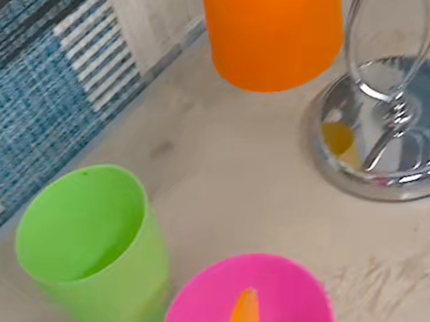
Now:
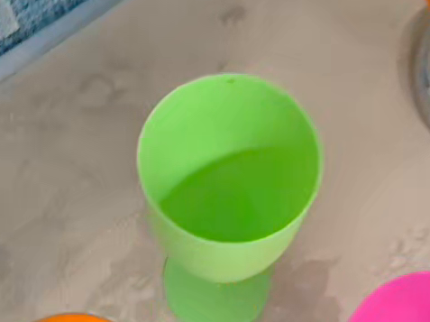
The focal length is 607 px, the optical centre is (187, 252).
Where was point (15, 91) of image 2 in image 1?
[1, 254]
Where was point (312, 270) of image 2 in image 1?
out of view
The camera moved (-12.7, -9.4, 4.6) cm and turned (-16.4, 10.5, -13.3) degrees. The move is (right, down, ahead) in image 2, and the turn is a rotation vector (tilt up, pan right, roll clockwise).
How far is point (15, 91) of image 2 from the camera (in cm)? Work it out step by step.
Match in image 1: (1, 254)
Lens distortion: small, but non-square pixels can throw off triangulation
Depth ≈ 48.0 cm
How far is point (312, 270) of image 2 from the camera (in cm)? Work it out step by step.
Match in image 1: out of view, so can't triangulate
Depth ≈ 43.3 cm
